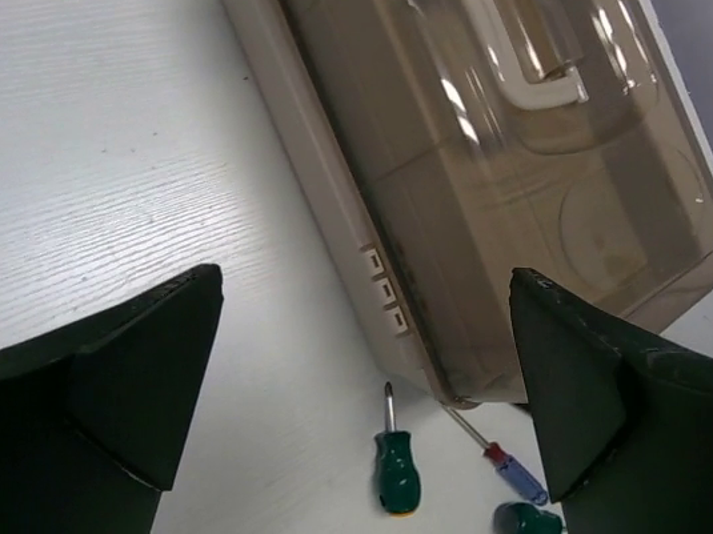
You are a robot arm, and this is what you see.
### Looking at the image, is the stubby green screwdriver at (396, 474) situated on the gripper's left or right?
Right.

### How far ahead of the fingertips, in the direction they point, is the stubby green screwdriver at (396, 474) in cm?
About 1.9 cm.

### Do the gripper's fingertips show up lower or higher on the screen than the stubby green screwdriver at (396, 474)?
Higher.

